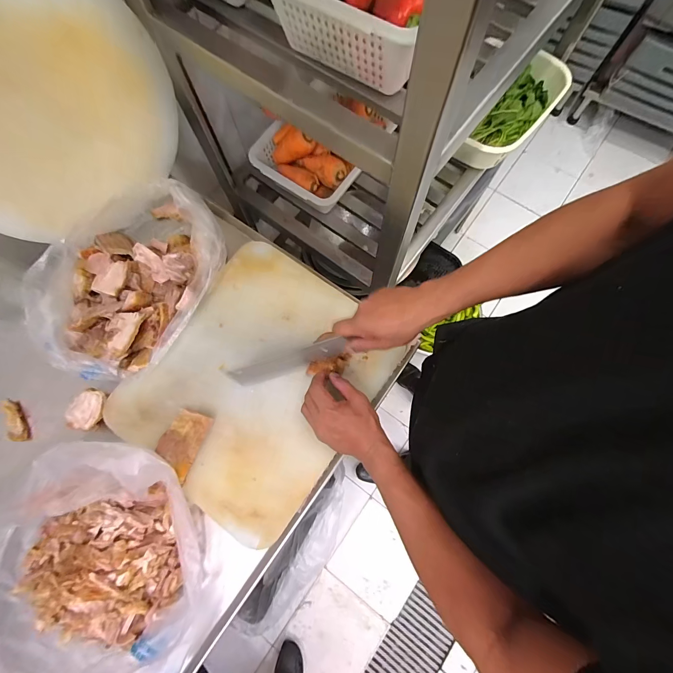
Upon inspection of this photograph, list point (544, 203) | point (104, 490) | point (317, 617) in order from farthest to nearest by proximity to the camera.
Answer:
point (544, 203), point (317, 617), point (104, 490)

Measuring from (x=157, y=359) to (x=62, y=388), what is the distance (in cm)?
22.1

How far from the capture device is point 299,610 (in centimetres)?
115.9

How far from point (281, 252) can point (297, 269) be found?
0.049 metres

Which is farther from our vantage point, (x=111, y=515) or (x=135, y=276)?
(x=135, y=276)

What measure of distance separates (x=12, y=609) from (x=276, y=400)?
402mm

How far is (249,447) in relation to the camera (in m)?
0.499

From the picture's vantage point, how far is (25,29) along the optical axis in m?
0.413

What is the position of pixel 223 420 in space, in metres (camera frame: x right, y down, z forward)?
(-0.176, 0.131, 0.505)

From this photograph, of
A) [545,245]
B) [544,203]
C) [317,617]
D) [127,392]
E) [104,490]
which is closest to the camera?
[545,245]

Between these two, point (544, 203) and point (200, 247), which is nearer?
point (200, 247)

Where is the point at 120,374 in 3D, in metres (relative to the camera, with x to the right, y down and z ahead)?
(-0.336, 0.059, 0.504)

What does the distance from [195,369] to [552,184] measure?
1.849 meters

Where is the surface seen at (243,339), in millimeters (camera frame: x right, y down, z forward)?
(-156, 5, 547)

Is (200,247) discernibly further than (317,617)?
No

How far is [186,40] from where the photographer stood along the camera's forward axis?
0.447 m

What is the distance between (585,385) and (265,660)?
1.402m

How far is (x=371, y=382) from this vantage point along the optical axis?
52.9 cm

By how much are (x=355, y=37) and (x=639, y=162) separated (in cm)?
189.2

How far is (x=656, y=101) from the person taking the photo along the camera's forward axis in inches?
55.57

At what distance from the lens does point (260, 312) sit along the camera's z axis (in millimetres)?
561

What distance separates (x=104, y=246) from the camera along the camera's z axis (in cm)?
57.2

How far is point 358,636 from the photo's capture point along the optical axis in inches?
45.32
